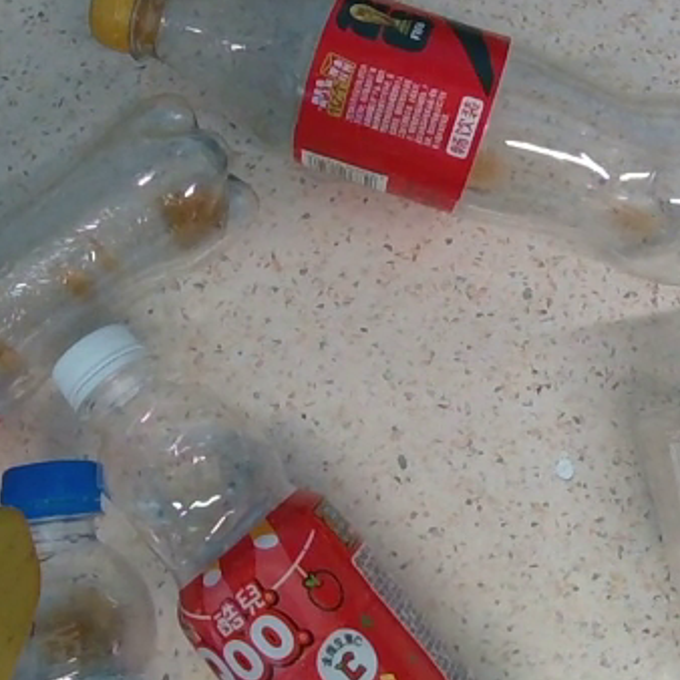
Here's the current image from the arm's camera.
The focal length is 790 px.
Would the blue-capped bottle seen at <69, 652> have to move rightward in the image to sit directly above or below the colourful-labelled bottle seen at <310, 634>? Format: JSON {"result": "yes"}
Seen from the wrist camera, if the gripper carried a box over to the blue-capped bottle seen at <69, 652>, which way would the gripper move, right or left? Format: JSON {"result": "left"}
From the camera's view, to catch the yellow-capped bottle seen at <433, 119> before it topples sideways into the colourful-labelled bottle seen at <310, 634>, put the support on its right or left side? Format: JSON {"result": "left"}
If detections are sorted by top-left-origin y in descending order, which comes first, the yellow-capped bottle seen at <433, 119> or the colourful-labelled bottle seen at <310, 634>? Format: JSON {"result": "the colourful-labelled bottle"}
